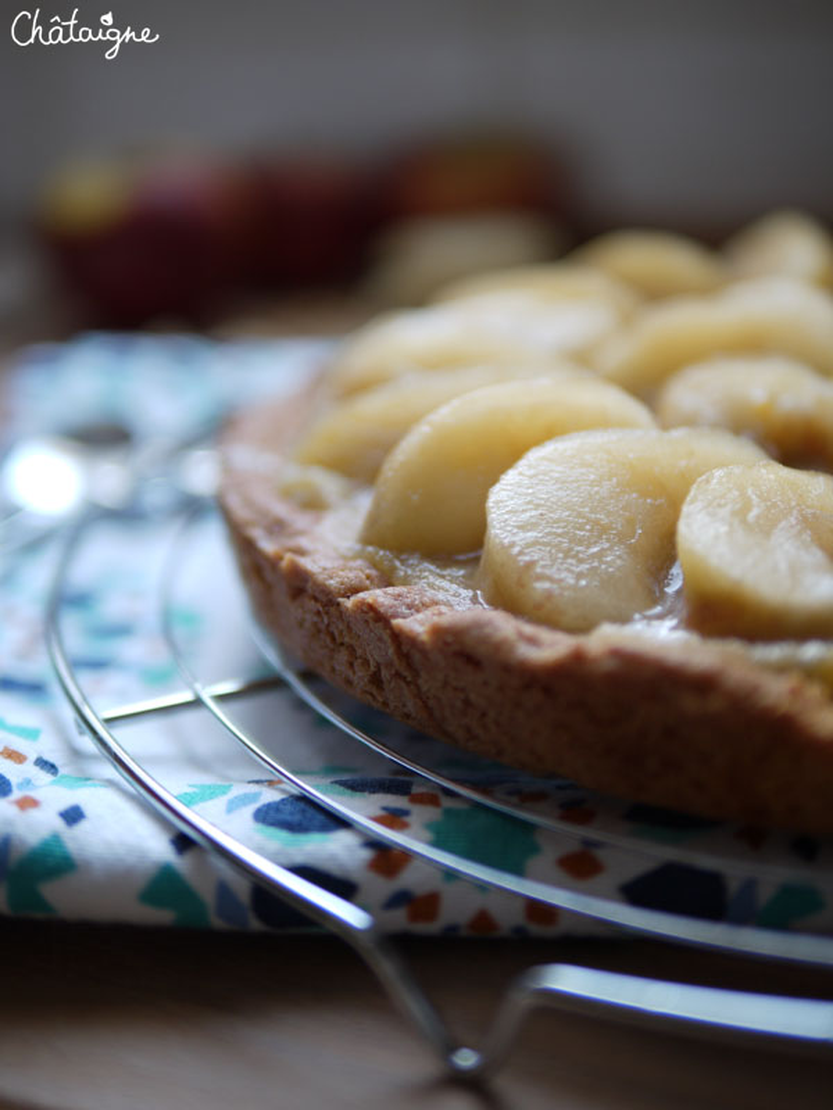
Can you estimate how wide the blurred apple in background seen at column 146, row 236 actually is?
(A) 6.9 cm
(B) 4.3 cm
Answer:
(A) 6.9 cm
between the caramelized fruit slice seen at column 479, row 455 and the blurred apple in background seen at column 146, row 236 which is further from camera
(A) the caramelized fruit slice
(B) the blurred apple in background
Answer:
(B) the blurred apple in background
What's the spatial distance between the blurred apple in background seen at column 146, row 236 and the caramelized fruit slice seen at column 479, row 455?
(A) 27.1 cm
(B) 15.0 cm
Answer:
(A) 27.1 cm
